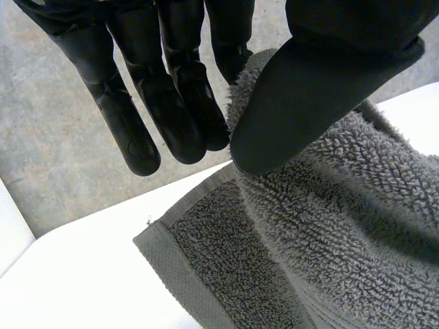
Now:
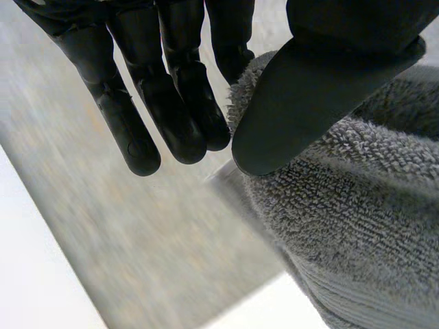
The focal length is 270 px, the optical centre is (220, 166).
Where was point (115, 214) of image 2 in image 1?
[26, 65]
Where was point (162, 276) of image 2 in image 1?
[76, 147]
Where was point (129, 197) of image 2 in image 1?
[47, 50]
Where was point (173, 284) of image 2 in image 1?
[87, 157]
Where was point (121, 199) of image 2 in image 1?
[36, 49]
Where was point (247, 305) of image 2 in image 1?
[161, 190]
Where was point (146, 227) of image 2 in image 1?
[64, 90]
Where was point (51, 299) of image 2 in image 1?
out of view
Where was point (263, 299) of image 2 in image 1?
[177, 186]
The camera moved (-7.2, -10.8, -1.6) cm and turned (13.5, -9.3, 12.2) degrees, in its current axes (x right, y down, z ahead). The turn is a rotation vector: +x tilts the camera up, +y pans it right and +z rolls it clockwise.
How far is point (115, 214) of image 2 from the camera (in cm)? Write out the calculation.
In image 1: (26, 65)
Lens distortion: small
Corrected for the turn = (26, 65) rotated by (-13.5, 9.3, -12.2) degrees = (84, 171)
Shift in y = 171 - 214 = -43 px
Pixels from centre = 171 - 166 = 5 px
Depth = (focal length * move down - pixels from centre * move ahead) / shift = (270 * (-10.8) - 5 * (-1.6)) / (-43) = (-2916 - (-8)) / (-43) = -2908 / (-43) = 67.6 cm
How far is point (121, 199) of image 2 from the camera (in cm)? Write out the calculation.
In image 1: (36, 49)
Lens distortion: small
Corrected for the turn = (36, 49) rotated by (-13.5, 9.3, -12.2) degrees = (90, 156)
Shift in y = 156 - 199 = -43 px
Pixels from centre = 156 - 166 = -10 px
Depth = (focal length * move down - pixels from centre * move ahead) / shift = (270 * (-10.8) - (-10) * (-1.6)) / (-43) = (-2916 - 16) / (-43) = -2932 / (-43) = 68.2 cm
